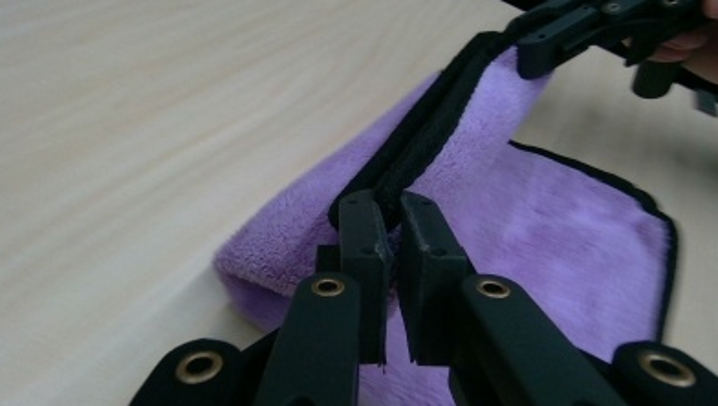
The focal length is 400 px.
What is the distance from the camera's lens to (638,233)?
0.793 ft

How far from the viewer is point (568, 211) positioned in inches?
9.49

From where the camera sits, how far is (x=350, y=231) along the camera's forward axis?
0.296 feet

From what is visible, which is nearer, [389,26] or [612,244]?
[612,244]

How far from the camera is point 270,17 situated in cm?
32.3

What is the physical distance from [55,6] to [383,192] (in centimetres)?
29.6

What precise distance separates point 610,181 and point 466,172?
159 millimetres

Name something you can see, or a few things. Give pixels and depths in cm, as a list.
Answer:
- towel (566, 253): 22.2 cm

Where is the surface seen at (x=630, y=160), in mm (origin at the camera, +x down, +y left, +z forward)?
(-33, -206, 304)

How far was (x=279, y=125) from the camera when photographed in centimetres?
24.4

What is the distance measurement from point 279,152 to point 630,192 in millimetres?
231

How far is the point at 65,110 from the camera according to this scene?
215 mm

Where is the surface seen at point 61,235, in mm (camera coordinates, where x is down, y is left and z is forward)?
(14, 131, 171)

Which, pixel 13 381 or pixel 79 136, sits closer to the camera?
pixel 13 381

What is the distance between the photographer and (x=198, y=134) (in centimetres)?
22.5

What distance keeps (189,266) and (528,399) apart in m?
0.158

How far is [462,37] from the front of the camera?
37.3cm

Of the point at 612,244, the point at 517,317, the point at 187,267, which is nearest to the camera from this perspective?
the point at 517,317
